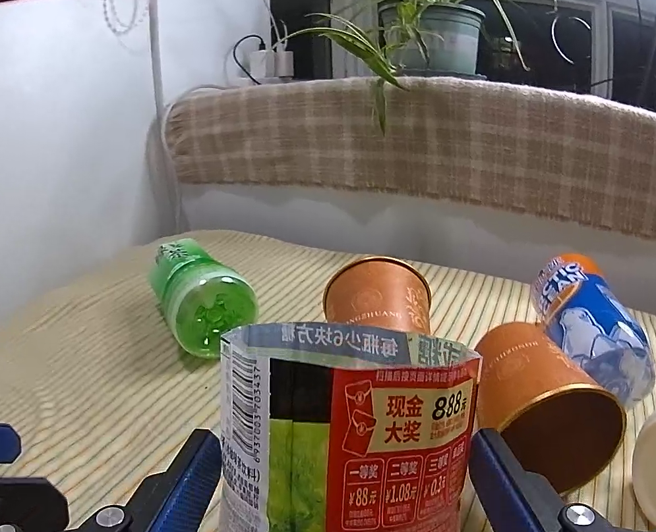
distance from camera to the point at [226, 201]?
57.5cm.
Could you estimate how far the point at [636, 75] is from the camera?
79.4cm.
Give me the range from the camera to the point at [356, 151].
45.3cm.
